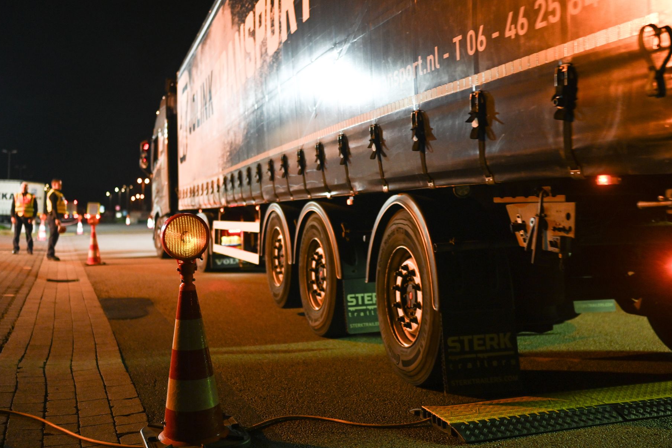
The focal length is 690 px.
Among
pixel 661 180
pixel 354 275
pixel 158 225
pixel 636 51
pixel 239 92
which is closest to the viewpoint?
pixel 636 51

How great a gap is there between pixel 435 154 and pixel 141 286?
7910mm

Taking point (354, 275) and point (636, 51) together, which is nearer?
point (636, 51)

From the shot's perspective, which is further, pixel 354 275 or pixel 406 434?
pixel 354 275

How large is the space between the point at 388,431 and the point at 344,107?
2955 millimetres

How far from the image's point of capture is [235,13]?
9196mm

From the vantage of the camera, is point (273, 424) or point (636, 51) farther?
point (273, 424)

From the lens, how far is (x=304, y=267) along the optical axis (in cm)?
727

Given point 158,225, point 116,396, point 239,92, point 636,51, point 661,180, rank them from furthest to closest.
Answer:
1. point 158,225
2. point 239,92
3. point 116,396
4. point 661,180
5. point 636,51

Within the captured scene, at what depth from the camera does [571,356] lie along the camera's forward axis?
5800mm

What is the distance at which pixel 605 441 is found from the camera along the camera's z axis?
370 cm

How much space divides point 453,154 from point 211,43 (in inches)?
302

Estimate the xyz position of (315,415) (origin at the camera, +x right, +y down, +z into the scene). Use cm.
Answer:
(-13, 118, 425)

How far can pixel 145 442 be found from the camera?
11.9 feet

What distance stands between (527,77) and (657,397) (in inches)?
88.2

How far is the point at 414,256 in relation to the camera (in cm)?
477

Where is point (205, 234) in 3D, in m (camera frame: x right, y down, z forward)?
(-0.74, 0.06, 3.88)

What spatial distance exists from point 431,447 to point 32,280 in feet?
32.7

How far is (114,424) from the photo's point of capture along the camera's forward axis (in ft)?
13.3

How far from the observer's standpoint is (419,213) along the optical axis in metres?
4.64

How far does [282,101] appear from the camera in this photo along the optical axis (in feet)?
24.6

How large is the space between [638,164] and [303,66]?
4273 millimetres

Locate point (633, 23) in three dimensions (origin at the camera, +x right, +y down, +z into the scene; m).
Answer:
(1.30, -0.87, 3.00)
